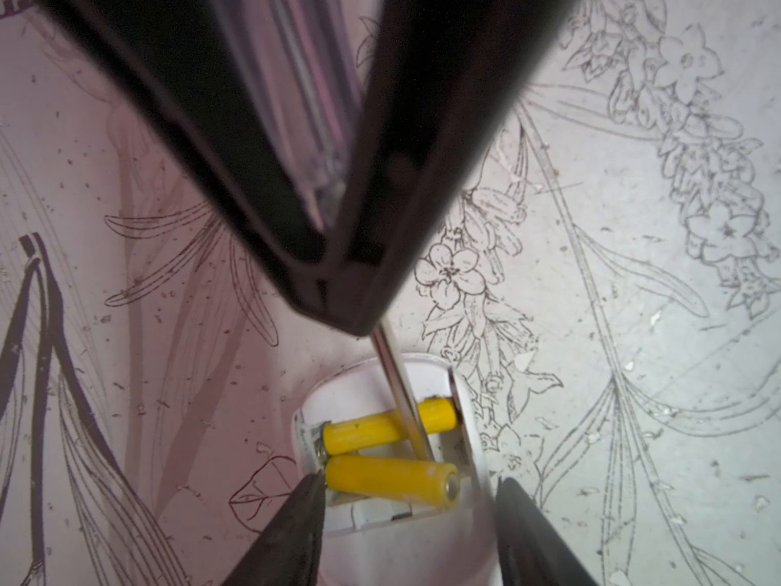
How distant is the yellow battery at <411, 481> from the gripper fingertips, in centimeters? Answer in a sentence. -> The yellow battery at <411, 481> is located 0.8 centimeters from the end effector's fingertips.
